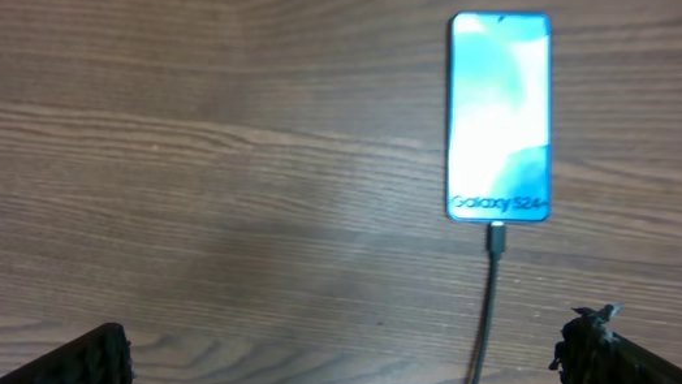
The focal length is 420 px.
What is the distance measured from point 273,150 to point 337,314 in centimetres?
13.2

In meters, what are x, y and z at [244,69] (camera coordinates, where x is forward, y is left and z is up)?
(0.325, 0.075, 0.094)

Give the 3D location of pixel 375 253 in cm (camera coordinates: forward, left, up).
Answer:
(31.7, -2.6, -4.6)

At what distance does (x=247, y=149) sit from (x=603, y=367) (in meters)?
0.276

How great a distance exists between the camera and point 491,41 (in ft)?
1.047

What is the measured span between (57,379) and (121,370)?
0.83 inches

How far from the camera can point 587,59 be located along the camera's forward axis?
32.9 centimetres

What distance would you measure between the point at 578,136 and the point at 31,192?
419mm

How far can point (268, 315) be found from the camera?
313mm

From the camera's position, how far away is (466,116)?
316 mm

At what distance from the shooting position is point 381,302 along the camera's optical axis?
1.032 ft

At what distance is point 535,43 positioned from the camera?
0.319 meters

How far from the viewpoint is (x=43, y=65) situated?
0.323m

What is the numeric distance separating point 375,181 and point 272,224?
84 millimetres

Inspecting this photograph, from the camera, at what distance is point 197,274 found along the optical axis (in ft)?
1.030

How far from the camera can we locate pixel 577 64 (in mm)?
329

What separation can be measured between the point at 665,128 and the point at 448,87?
0.560 feet

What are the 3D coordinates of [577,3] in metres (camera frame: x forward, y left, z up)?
(0.332, -0.184, 0.147)
